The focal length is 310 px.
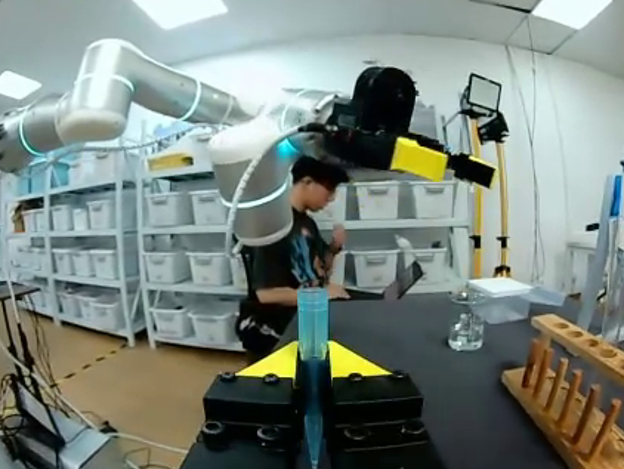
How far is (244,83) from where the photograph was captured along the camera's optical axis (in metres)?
2.504

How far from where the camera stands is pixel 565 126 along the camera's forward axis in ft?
6.978

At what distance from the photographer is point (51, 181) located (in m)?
2.368

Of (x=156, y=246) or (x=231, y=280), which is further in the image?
(x=156, y=246)

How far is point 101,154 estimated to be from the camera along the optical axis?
211.7 centimetres

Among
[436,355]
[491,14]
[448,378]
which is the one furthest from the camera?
[491,14]

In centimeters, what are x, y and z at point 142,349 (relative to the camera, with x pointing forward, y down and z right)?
(209.7, 91.7, -134.4)

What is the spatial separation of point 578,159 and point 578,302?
8.742 ft

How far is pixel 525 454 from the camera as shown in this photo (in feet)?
0.567

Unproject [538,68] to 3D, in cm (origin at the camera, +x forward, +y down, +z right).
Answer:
(213.5, -162.3, 222.7)

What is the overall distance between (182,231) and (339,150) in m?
1.955

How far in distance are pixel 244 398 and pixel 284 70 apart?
2.808m

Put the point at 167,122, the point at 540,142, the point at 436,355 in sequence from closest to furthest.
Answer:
the point at 436,355 → the point at 540,142 → the point at 167,122

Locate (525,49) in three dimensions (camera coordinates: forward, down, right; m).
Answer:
(2.138, -1.825, 2.110)

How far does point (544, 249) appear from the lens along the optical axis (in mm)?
2200

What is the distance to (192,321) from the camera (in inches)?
80.20

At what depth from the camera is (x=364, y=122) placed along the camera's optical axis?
0.302 m

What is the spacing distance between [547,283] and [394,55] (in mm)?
2450

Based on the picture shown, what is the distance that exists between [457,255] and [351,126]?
215.0cm

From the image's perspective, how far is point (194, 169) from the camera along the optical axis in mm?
2042

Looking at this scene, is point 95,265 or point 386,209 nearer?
point 386,209

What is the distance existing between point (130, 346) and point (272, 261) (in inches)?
69.73

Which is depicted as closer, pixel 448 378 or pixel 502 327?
pixel 448 378
